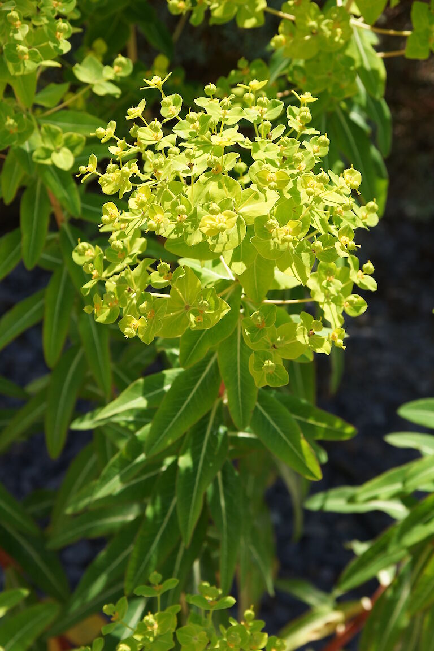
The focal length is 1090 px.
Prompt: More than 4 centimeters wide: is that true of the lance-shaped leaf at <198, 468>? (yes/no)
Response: No.

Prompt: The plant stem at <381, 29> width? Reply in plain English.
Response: Roughly 0.3 centimeters.

